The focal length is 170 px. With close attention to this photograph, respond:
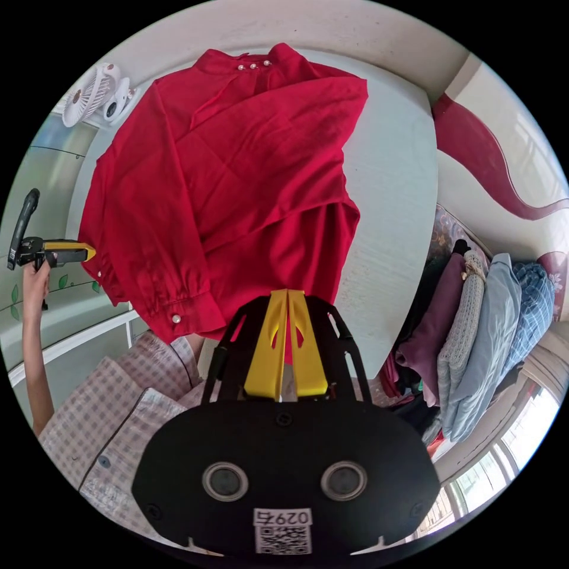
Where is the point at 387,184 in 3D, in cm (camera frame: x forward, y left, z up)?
(17.4, -13.5, 13.9)

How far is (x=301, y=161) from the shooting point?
15.3 cm

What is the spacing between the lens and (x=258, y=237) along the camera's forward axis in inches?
7.27

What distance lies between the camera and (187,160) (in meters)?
0.164

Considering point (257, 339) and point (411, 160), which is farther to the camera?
point (411, 160)

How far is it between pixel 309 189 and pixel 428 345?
0.276 meters

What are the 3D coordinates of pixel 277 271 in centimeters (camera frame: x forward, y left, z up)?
(19.2, 1.0, 2.0)

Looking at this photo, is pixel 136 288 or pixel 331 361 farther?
pixel 136 288

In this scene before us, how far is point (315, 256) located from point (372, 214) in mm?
96

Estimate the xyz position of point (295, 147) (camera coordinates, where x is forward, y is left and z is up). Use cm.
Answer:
(15.3, -1.0, 16.4)

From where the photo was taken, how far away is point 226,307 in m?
0.206

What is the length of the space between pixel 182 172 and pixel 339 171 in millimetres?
203

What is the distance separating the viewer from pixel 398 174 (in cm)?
16.9

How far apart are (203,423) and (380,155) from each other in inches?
11.94

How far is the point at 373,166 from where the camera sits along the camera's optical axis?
0.557 ft

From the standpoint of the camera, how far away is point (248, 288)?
199 millimetres

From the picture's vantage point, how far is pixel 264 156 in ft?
0.523

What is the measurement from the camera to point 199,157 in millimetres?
164

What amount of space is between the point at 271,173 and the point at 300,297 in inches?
5.78

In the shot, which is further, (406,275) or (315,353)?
(406,275)

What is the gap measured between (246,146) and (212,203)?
8.4cm
